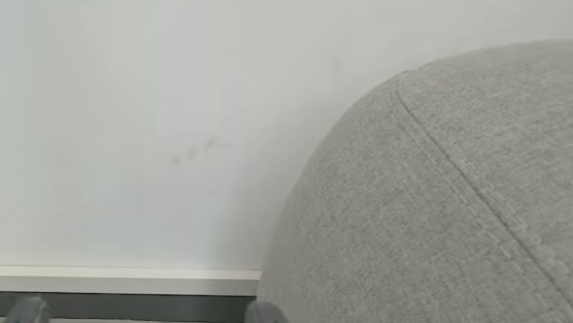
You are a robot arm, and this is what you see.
Tell me which of the spot at pixel (268, 11) and the spot at pixel (143, 260) is more distant from the lens.
A) the spot at pixel (143, 260)
B) the spot at pixel (268, 11)
A) the spot at pixel (143, 260)
30 centimetres — is the spot at pixel (218, 298) closer than that to the camera?
A) No
B) Yes
A) No
what is distance of the spot at pixel (89, 126) to the camera
A) 41.1 centimetres
B) 4.8 centimetres
C) 20.1 centimetres
D) 9.8 centimetres
A) 41.1 centimetres
Q: distance between the spot at pixel (268, 11) and the spot at pixel (259, 215)?
A) 17.7 centimetres
B) 28.9 centimetres
C) 47.3 centimetres
A) 17.7 centimetres
how far away is the spot at pixel (259, 215) from the camera in this shot
A) 78.9 centimetres
B) 29.7 centimetres
C) 48.4 centimetres
D) 128.5 centimetres
C) 48.4 centimetres
